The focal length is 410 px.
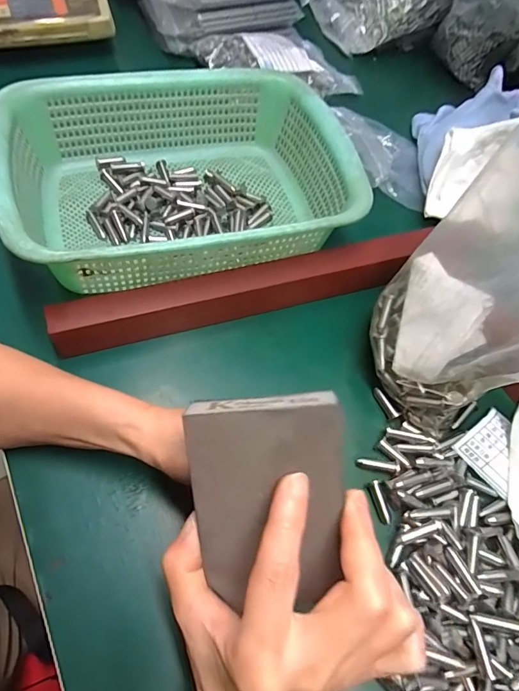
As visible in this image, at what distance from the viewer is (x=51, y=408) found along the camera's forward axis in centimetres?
25.0

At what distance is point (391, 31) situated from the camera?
0.61 meters

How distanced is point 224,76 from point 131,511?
413 mm

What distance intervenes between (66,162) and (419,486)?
0.44m

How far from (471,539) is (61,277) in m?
0.35

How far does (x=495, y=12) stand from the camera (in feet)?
1.84

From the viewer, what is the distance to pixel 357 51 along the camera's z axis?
2.017ft

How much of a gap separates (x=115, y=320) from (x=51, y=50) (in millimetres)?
437

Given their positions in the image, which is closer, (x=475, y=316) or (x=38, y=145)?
(x=475, y=316)

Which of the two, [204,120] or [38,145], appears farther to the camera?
[204,120]

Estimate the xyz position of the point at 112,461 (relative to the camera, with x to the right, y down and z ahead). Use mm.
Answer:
(-108, 86, 284)

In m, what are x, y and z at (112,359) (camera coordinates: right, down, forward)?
(-0.124, 0.014, 0.332)

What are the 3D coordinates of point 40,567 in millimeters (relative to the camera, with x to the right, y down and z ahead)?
(-143, 145, 243)

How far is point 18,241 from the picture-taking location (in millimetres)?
273

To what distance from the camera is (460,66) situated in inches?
23.69

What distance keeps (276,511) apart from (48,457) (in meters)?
0.20

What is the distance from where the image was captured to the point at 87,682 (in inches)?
8.51

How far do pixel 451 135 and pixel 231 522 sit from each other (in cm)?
42.2

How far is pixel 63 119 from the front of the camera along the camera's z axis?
0.39 metres

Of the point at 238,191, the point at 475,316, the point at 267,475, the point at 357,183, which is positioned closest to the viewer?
the point at 267,475

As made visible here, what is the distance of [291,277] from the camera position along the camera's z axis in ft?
1.16

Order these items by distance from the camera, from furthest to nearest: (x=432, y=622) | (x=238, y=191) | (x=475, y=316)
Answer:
(x=238, y=191), (x=475, y=316), (x=432, y=622)

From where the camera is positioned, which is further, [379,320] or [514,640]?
[379,320]
